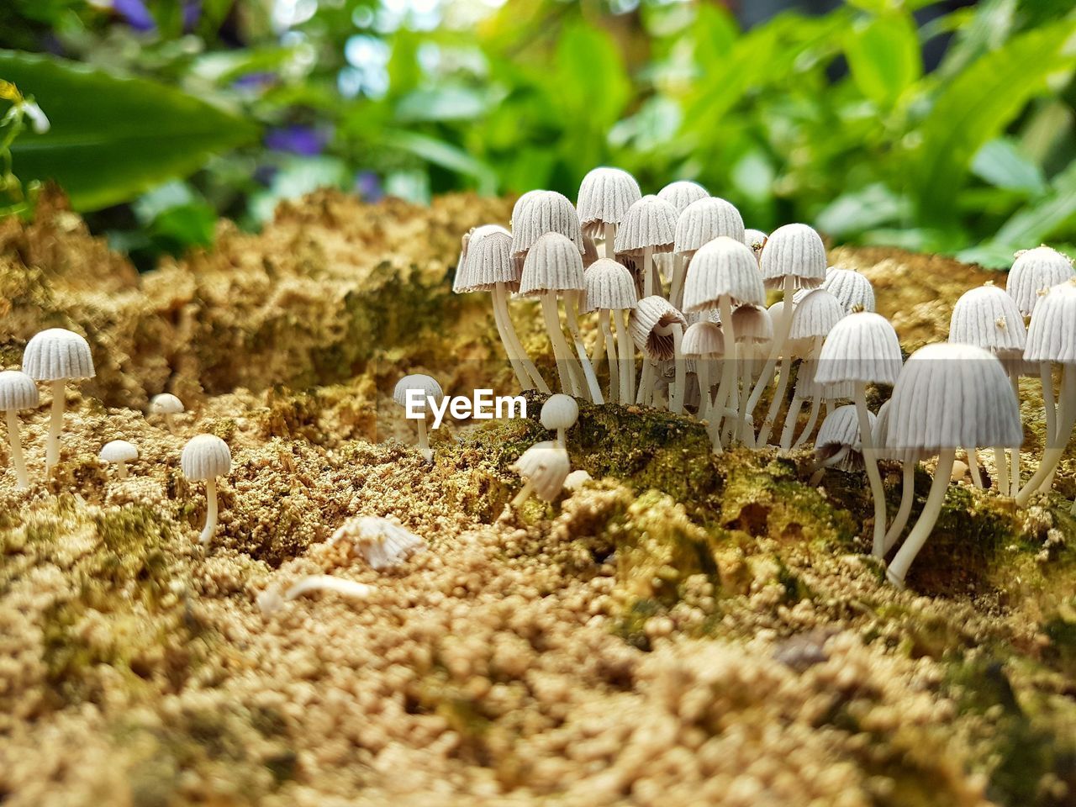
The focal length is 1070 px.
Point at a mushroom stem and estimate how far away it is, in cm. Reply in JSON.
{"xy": [871, 467], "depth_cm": 12.2}
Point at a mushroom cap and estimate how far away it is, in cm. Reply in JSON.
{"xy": [953, 402], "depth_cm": 10.7}
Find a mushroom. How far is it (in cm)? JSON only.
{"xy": [862, 367], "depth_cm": 11.5}
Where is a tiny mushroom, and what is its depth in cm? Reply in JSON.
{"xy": [57, 371], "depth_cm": 13.1}
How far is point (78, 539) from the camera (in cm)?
11.9
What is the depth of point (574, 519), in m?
0.122
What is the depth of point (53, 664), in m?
0.103
